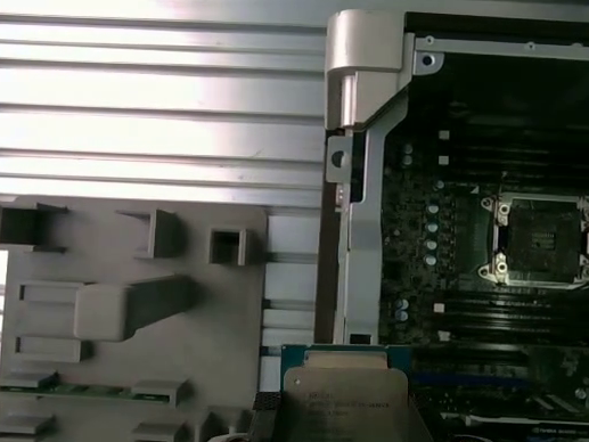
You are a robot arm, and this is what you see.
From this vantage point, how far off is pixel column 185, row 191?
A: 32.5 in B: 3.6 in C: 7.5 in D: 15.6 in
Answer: D
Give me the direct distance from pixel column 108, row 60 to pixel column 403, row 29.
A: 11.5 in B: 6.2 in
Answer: A
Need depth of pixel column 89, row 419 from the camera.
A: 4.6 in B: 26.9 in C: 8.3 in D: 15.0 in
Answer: D
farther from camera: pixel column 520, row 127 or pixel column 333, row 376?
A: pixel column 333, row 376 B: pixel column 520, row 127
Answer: B
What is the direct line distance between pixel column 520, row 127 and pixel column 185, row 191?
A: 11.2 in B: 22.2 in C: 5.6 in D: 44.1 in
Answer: A
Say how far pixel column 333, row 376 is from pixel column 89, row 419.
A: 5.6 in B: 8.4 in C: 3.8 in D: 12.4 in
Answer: D
